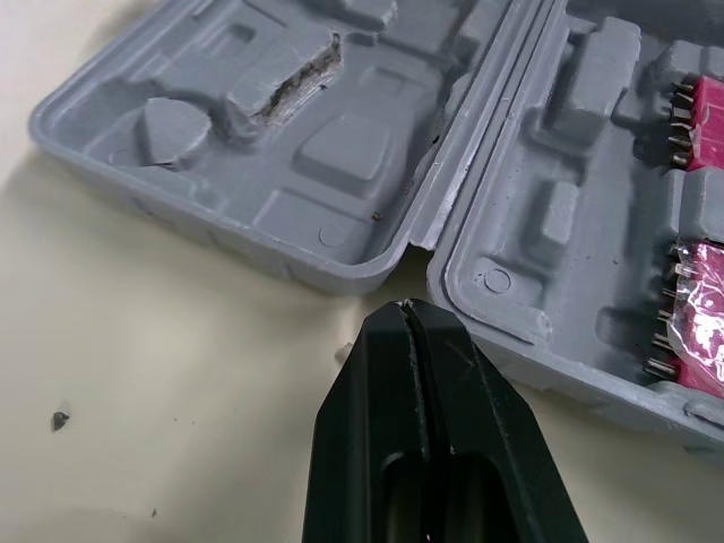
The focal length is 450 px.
Question: How far does point (347, 95) lie from the point of view of this shot? In inches, please. Tell me briefly.
Answer: 6.5 in from the camera.

Question: Relative to point (515, 403), how far back does point (322, 247) sit? In inches, please. Tell me briefly.
Answer: Just about 2.6 in.

Question: Is point (612, 421) in front of point (290, 46), as seen from the camera? Answer yes or no.
Answer: Yes.

